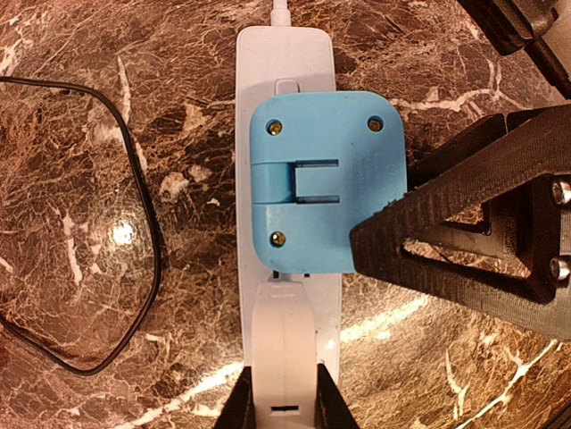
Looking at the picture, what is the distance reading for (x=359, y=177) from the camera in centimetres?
10.3

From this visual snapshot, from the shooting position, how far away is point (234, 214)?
15.0 cm

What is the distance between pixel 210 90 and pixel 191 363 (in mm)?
146

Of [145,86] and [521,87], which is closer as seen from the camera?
[145,86]

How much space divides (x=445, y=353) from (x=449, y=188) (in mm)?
149

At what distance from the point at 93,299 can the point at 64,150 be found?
0.278ft

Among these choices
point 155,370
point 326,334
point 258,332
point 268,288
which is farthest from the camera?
point 155,370

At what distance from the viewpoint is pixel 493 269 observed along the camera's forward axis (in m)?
0.164

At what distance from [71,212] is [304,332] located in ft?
0.464

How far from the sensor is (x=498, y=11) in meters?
0.070

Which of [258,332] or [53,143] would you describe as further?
[53,143]

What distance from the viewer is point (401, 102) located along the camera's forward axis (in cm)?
15.6

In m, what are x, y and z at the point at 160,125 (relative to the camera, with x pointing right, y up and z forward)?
(-0.060, 0.046, 0.145)

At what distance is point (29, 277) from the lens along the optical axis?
0.140 metres

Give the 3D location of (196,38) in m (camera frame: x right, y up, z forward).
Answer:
(-0.044, 0.096, 0.145)

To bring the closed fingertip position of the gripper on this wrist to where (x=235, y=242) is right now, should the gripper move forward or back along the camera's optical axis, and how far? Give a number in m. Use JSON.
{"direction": "forward", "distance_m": 0.058}

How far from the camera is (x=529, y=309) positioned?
6.2 centimetres

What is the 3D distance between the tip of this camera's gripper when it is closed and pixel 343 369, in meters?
0.082

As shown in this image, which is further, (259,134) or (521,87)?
(521,87)

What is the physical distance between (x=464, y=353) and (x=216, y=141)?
20.4 cm

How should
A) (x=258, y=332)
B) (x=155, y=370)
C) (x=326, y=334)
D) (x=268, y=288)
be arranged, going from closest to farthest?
(x=258, y=332) < (x=268, y=288) < (x=326, y=334) < (x=155, y=370)

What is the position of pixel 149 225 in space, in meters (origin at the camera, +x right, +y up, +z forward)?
(-0.065, -0.005, 0.145)

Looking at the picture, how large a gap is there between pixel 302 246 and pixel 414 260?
4.0 cm

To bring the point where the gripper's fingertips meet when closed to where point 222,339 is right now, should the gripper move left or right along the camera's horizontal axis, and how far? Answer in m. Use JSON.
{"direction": "left", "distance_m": 0.032}

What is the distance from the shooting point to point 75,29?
0.137m

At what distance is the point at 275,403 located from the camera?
0.224 feet

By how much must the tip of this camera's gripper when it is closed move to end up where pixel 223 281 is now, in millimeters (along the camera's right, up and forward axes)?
(-30, 21, 58)
